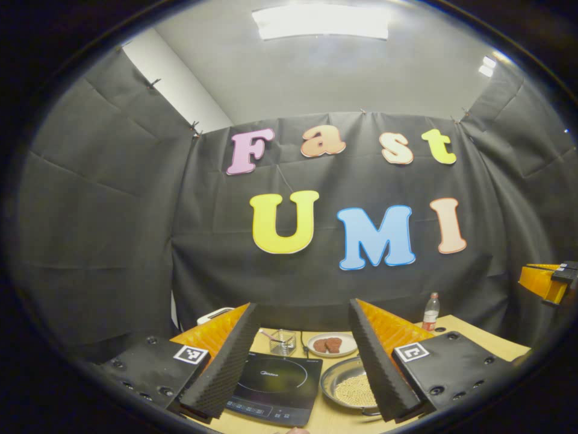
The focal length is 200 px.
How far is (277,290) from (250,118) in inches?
124.36

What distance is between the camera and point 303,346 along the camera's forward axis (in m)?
0.623

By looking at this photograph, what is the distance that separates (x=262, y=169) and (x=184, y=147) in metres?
0.725

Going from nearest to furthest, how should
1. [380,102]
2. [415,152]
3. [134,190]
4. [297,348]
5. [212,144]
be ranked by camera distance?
[297,348]
[134,190]
[415,152]
[212,144]
[380,102]

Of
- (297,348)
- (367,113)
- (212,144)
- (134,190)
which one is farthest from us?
(212,144)

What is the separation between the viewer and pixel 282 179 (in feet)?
3.488

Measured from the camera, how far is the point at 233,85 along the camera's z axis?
2.197 meters

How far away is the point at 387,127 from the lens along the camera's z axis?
3.314 ft

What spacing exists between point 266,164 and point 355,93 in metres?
2.200

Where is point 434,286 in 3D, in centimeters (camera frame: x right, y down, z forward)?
(73.0, 39.9, 70.8)

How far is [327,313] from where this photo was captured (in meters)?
0.817

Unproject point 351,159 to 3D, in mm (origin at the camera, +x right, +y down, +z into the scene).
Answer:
(349, -372, 1006)

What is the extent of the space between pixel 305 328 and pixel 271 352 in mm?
296

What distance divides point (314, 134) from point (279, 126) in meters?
0.285

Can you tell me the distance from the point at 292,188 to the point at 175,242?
2.644 feet

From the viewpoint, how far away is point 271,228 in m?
0.980

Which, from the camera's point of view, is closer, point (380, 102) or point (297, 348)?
point (297, 348)

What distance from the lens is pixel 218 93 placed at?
7.631ft

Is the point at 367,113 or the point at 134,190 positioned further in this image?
the point at 367,113

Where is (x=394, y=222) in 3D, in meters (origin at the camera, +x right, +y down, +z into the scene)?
(0.525, 0.027, 0.857)

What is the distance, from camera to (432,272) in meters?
0.732

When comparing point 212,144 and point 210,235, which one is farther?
point 212,144

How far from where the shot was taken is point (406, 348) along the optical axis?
0.190 feet
